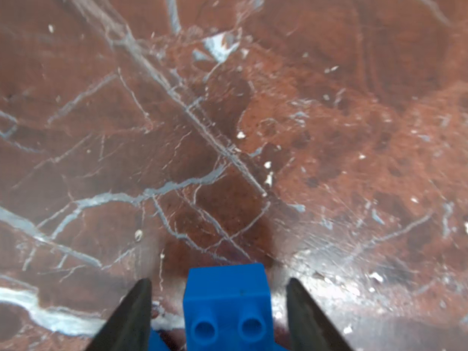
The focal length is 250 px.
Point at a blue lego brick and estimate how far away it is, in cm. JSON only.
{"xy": [227, 304], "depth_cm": 8.6}
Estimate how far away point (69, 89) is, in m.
0.101
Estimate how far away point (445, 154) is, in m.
0.101
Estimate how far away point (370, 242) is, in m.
0.105
